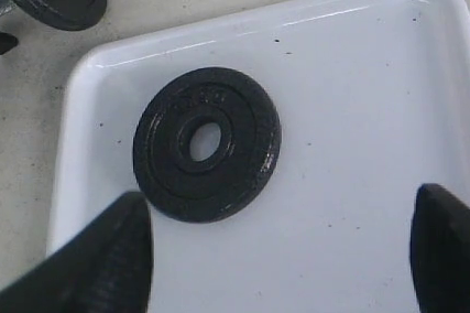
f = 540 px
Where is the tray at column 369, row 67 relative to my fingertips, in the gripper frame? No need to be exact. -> right 2in, then down 1in, then forward 8in
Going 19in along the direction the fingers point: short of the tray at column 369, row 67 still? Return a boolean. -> false
